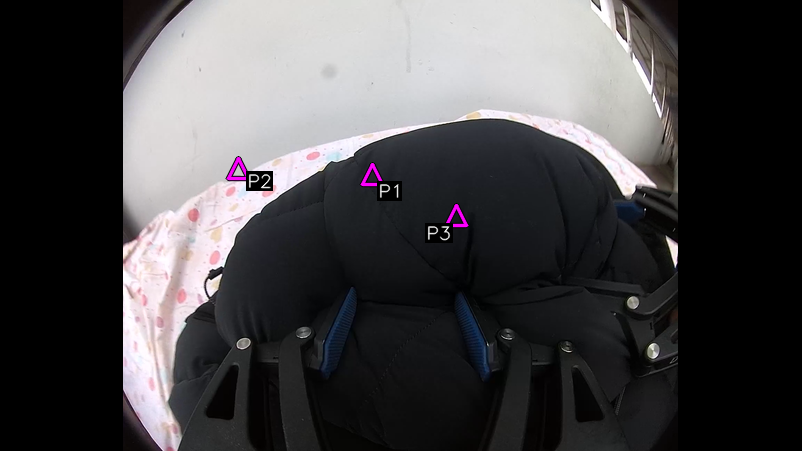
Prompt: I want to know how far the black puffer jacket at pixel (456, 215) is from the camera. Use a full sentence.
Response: The range from the camera to the black puffer jacket at pixel (456, 215) is 8.9cm.

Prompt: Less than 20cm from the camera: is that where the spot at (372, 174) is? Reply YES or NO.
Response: YES

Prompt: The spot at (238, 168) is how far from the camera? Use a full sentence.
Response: From where the picture was taken, the spot at (238, 168) is about 34.7cm away.

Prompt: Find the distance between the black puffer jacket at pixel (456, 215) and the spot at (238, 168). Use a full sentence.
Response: The direct distance between the black puffer jacket at pixel (456, 215) and the spot at (238, 168) works out to 48.8cm.

